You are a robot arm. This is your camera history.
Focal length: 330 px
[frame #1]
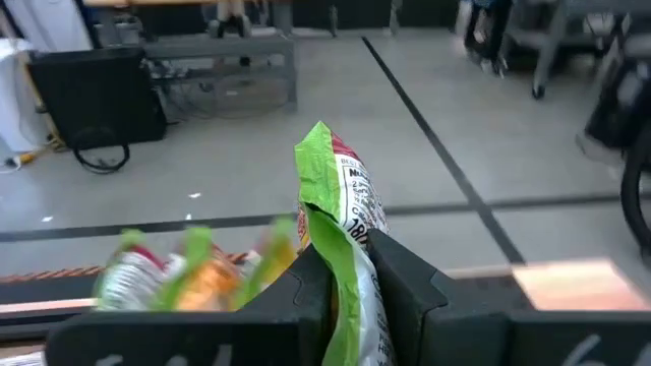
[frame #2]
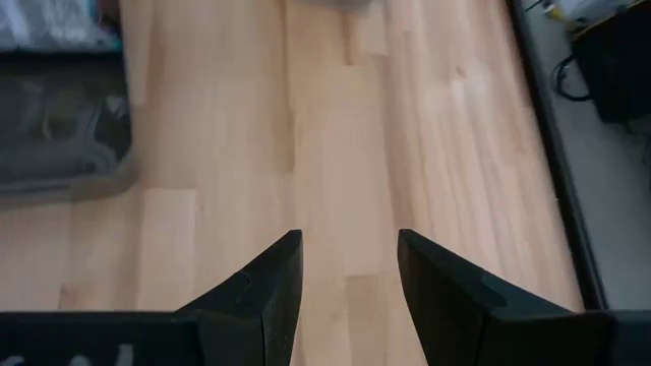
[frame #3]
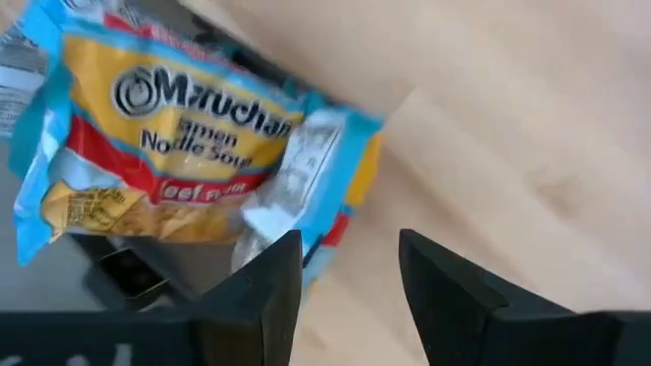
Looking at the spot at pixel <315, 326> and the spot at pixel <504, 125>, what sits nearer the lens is the spot at pixel <504, 125>.
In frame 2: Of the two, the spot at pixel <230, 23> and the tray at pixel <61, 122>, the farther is the spot at pixel <230, 23>.
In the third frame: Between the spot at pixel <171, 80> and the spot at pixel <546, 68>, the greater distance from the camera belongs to the spot at pixel <546, 68>.
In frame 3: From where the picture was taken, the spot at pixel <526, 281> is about 22 centimeters away.
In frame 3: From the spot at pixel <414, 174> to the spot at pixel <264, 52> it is 14 centimeters.
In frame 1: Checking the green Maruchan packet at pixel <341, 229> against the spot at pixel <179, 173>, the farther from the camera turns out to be the spot at pixel <179, 173>.
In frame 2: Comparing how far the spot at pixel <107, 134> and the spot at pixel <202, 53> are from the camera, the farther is the spot at pixel <202, 53>.
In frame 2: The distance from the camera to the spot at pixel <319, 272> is 32 centimeters.
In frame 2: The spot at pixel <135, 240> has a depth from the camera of 27 centimeters.
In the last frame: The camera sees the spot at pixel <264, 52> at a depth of 25 centimeters.
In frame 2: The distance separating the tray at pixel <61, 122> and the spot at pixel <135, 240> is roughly 12 centimeters.
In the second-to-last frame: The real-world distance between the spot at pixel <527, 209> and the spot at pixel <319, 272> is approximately 31 centimeters.
